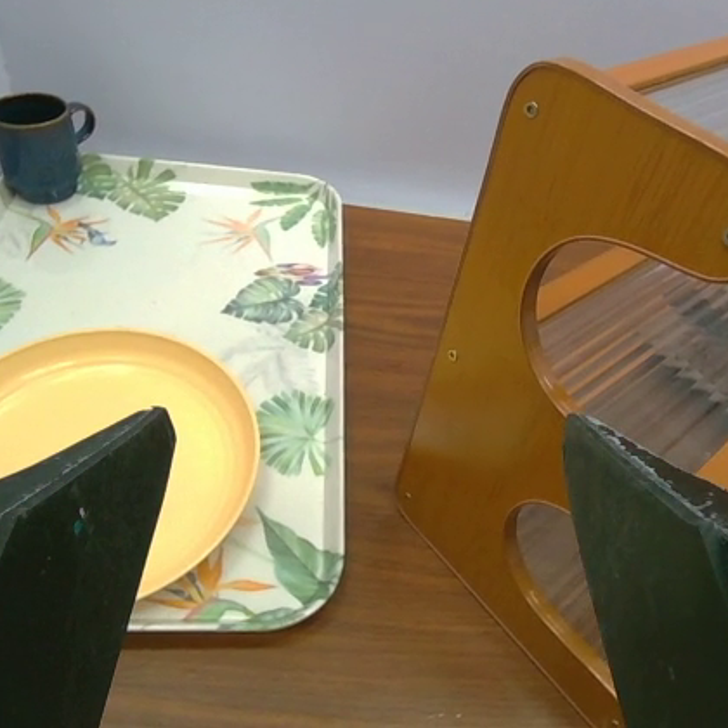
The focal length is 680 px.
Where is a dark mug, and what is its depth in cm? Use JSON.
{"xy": [35, 136], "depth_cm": 55.6}
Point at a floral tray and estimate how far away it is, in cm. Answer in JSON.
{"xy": [215, 257], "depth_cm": 58.9}
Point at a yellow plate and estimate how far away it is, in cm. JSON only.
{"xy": [47, 396], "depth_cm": 44.9}
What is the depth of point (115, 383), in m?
0.464
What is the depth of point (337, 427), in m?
0.467
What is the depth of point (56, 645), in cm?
9.6
